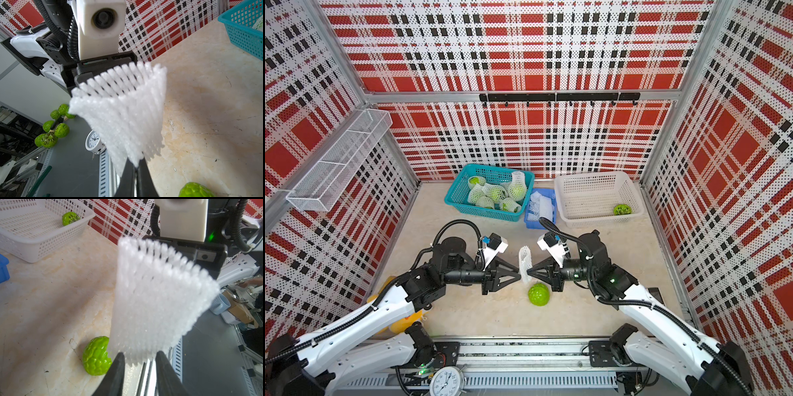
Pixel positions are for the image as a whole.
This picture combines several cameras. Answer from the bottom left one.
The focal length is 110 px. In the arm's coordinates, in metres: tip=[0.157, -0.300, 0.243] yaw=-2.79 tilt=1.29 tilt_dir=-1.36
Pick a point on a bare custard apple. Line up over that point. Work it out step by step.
Bare custard apple: at (96, 355)
Going straight down, the gripper lands at: (140, 357)
Offset right in the image ≈ -0.017 m
Offset up in the image ≈ 0.049 m
Image right, in the arm's axes = (cos(yaw), sin(yaw)) = (cos(-2.79), sin(-2.79)) = (-0.939, -0.344)
Image up, in the arm's axes = (-sin(yaw), cos(yaw)) = (0.344, -0.939)
Move = offset right · image right + offset up · image up = -0.017 · (-0.939, -0.344) + 0.049 · (0.344, -0.939) = (0.033, -0.040) m
Goal = tip + move = (0.157, -0.300) + (0.033, -0.040) = (0.190, -0.340) m
Length of the move = √(0.033² + (-0.040)²) = 0.052 m
Lined up already (within 0.02 m)? 0.052 ≥ 0.02, so no
